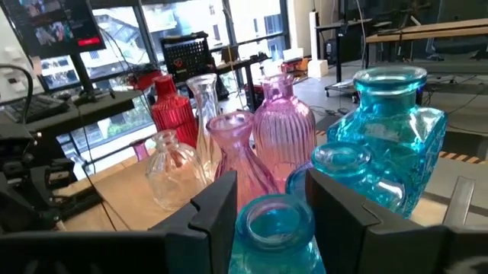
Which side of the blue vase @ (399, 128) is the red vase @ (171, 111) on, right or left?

left

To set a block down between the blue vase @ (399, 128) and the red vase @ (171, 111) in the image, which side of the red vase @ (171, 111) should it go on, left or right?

right

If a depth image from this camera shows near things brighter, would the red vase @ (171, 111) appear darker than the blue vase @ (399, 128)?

yes

